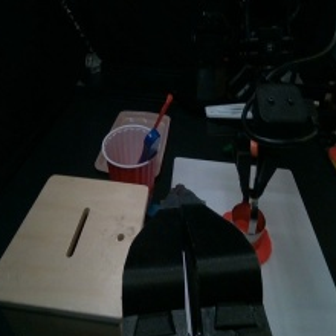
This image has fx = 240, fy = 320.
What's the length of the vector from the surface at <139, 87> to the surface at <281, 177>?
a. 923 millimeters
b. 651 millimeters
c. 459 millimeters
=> c.
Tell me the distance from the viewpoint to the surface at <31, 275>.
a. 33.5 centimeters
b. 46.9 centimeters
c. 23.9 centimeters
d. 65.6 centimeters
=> c.
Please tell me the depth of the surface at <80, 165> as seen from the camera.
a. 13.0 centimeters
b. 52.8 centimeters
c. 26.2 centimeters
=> b.
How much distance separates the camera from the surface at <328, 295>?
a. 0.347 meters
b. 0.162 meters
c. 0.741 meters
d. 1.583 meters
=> a.
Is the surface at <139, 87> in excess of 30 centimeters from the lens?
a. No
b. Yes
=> b.
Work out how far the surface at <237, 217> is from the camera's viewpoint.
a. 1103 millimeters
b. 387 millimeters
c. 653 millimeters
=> b.
